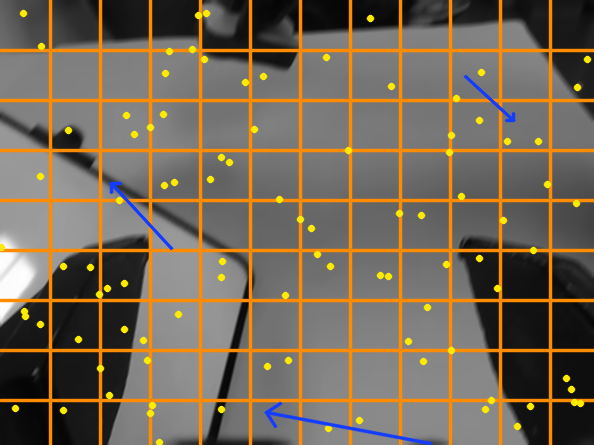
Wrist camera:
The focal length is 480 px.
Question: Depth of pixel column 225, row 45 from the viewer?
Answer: 29.5 cm

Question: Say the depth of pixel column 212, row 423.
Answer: 22.0 cm

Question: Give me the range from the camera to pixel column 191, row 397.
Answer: 22.1 cm

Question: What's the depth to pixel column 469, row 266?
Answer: 10.4 cm

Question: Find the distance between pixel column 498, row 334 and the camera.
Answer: 9.1 cm

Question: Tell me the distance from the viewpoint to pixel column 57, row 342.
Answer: 6.0 cm

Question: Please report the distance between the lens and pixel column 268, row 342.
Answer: 26.5 cm

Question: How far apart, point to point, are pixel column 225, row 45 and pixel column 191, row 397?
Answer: 20.8 cm

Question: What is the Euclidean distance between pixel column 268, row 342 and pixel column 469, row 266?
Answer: 17.8 cm

